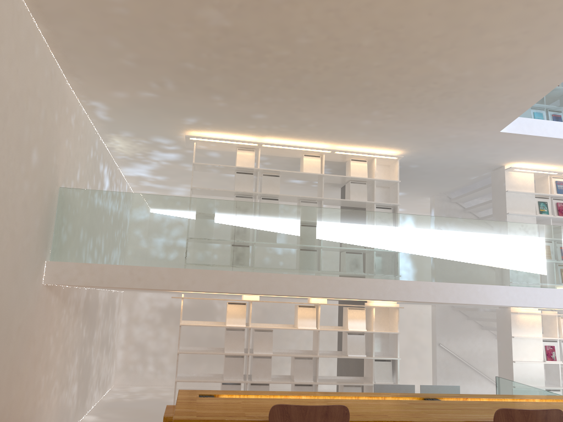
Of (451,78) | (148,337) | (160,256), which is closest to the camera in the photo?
(451,78)

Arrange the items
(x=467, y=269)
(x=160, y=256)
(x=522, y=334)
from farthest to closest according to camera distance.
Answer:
(x=522, y=334)
(x=467, y=269)
(x=160, y=256)

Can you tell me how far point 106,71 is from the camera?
4.82 m

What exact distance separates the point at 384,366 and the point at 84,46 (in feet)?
16.9

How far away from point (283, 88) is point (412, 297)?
8.66 ft

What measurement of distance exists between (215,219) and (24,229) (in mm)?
1836

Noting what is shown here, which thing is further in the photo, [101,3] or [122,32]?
[122,32]

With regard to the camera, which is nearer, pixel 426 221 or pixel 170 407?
pixel 170 407

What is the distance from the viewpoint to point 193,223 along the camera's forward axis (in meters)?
5.17

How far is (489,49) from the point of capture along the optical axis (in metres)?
4.26

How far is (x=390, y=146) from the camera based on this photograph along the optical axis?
21.6 ft

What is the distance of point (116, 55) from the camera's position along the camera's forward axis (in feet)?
14.9

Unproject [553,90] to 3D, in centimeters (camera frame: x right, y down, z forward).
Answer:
(348, -154, 624)

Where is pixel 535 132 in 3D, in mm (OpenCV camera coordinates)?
(3110, -958, 5963)

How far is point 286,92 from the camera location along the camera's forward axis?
16.7 feet

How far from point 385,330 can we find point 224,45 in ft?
14.5

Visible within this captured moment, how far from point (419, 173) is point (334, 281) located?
3419 millimetres

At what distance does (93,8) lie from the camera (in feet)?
12.6

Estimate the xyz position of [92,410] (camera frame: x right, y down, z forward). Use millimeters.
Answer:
(-2895, 3055, 7474)

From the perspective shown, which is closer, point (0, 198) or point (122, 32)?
point (0, 198)

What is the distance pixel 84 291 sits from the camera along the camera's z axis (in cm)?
649

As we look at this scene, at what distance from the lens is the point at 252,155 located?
6634 mm

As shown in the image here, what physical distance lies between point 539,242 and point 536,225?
199 mm
